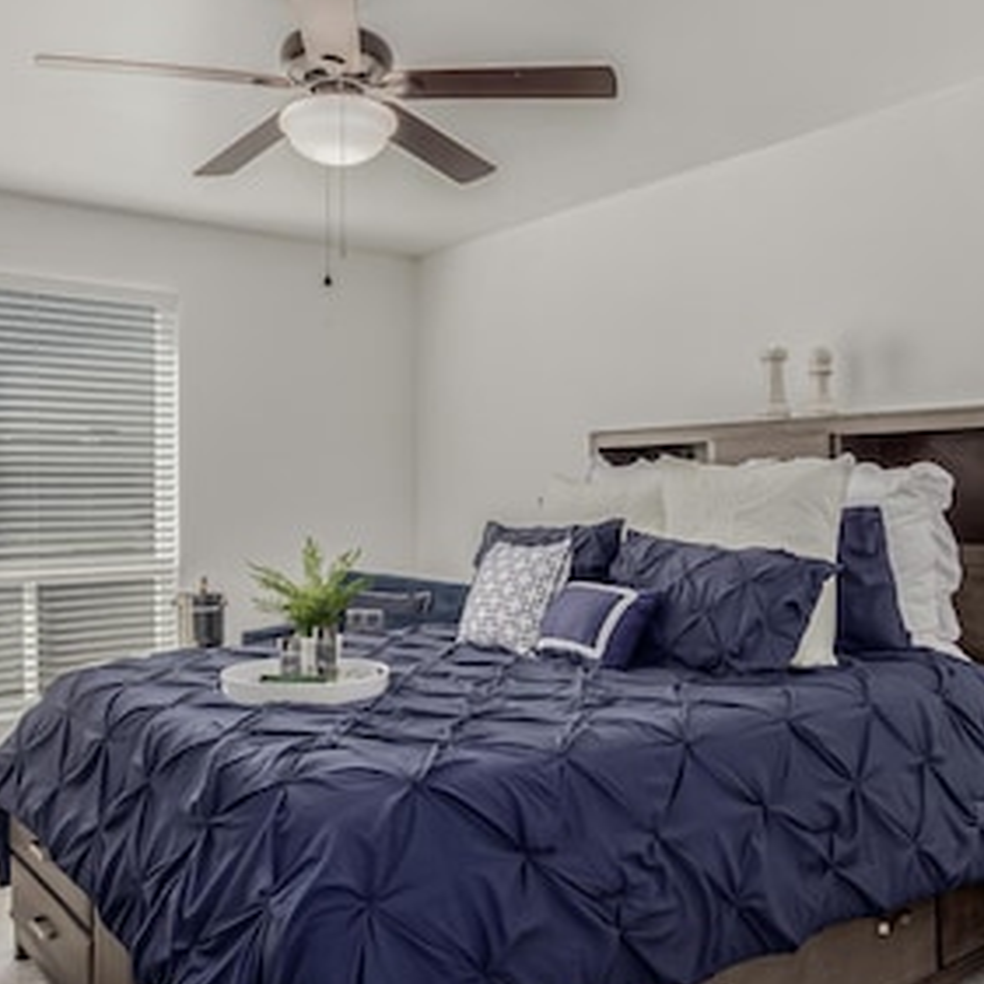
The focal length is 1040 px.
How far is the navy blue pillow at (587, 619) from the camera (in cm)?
284.3
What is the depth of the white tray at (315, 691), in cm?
233.6
